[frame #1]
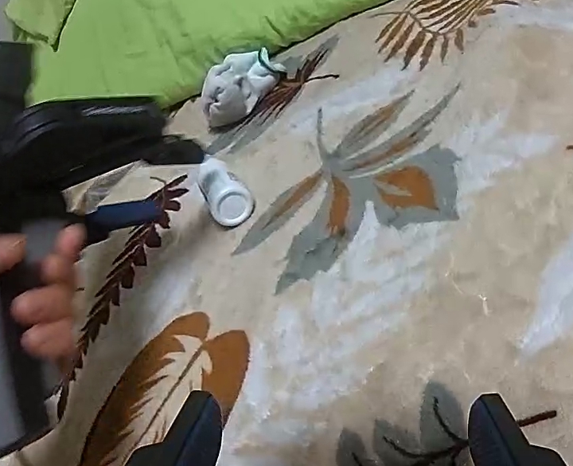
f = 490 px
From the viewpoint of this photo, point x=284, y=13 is 49 cm away.
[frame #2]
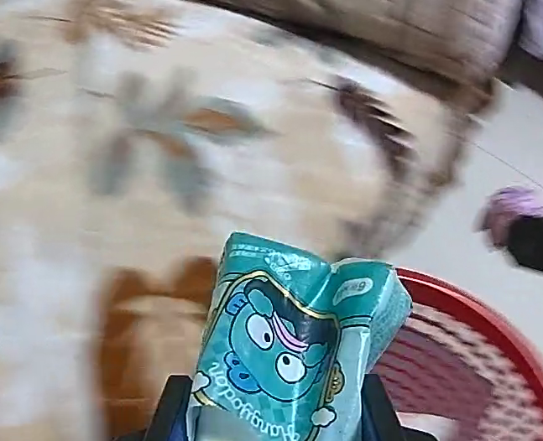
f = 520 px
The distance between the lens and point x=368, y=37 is 50 cm.
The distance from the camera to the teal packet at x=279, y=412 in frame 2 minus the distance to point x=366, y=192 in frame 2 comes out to -28 cm.
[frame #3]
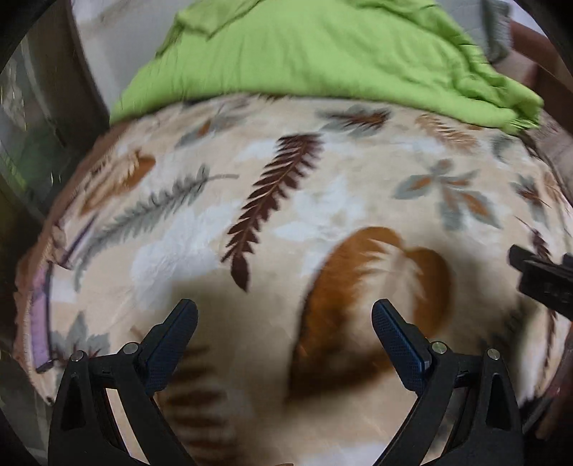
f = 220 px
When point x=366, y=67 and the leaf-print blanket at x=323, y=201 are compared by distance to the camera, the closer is the leaf-print blanket at x=323, y=201.
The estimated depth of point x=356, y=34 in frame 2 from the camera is 51 cm.
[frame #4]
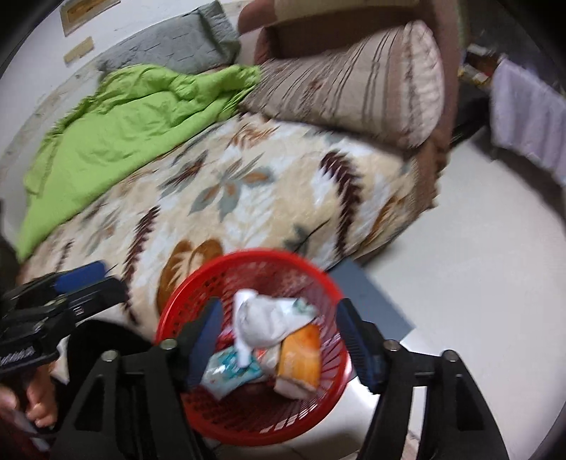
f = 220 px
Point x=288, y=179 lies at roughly 33 cm from the camera.
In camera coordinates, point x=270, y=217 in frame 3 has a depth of 20 cm.
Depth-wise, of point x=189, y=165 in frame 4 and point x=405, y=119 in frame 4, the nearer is point x=405, y=119 in frame 4.
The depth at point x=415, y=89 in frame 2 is 50 cm.
